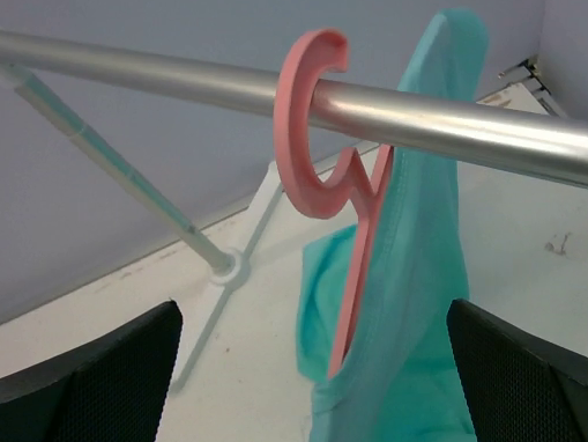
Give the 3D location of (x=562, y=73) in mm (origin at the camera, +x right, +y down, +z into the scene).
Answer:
(389, -214, 646)

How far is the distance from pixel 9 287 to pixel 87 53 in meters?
0.70

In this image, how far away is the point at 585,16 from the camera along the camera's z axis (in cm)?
55.8

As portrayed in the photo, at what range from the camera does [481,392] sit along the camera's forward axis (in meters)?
0.12

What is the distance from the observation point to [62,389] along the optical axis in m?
0.09

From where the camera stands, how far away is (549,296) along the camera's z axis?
19.83 inches

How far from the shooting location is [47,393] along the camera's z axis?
0.265 ft

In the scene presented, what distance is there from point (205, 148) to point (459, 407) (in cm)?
47.8

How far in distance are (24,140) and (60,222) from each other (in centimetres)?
15.8

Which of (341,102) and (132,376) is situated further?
(341,102)

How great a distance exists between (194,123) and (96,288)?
334mm

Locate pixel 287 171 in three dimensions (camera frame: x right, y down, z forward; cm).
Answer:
(-0.2, -1.8, 17.4)

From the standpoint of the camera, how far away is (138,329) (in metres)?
0.12

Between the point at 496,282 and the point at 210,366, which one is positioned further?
the point at 210,366

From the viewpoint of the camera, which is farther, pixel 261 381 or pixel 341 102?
pixel 261 381

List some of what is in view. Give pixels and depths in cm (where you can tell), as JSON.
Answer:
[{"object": "silver rail", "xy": [495, 135], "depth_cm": 13.9}, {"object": "pink hanger", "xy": [291, 126]}, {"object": "teal t-shirt", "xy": [414, 344]}]

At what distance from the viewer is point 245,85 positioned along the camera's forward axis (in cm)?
19.1

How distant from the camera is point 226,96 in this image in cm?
19.8
